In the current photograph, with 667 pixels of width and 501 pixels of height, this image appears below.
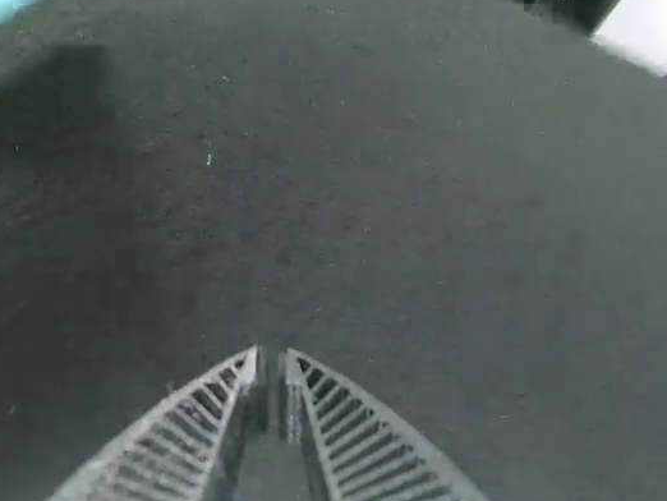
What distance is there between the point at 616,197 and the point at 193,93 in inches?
8.58

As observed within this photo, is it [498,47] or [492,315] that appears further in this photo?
[498,47]

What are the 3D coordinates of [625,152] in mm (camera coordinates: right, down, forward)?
(159, -53, 319)

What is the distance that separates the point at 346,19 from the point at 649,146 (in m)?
0.182

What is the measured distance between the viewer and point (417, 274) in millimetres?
250

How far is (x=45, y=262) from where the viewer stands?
217 mm

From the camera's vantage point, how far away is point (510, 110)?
31.5 centimetres

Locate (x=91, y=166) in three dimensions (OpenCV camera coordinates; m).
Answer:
(-0.101, -0.035, 0.242)

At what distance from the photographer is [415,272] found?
250mm

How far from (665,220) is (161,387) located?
0.850 feet

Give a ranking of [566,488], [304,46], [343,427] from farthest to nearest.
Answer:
[304,46]
[566,488]
[343,427]

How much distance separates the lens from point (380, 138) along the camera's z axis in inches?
11.18

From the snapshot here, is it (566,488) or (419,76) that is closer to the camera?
(566,488)

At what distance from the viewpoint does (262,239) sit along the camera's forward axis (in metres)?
0.241

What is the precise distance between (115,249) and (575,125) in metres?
0.247

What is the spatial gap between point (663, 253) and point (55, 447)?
0.281 metres

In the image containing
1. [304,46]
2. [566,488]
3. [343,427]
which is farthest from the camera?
[304,46]

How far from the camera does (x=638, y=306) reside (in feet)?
0.878

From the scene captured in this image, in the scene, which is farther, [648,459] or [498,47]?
[498,47]

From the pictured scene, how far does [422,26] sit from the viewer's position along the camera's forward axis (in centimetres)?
33.4

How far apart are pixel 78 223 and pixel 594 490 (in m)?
0.225

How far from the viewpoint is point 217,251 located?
0.766 feet

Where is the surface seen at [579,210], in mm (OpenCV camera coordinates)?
(122, -20, 290)
